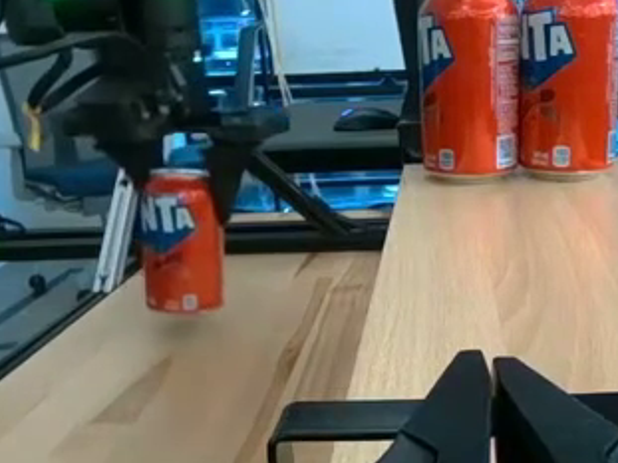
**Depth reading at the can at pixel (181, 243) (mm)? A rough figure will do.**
555 mm.

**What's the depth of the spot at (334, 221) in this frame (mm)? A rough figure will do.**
799 mm.

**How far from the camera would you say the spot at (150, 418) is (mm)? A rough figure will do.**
466 mm.

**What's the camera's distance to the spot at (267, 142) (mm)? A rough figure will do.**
1250 mm.

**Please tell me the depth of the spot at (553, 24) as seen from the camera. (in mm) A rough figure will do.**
375 mm.

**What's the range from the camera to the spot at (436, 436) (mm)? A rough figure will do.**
71 mm.

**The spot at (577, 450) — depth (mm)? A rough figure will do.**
65 mm.

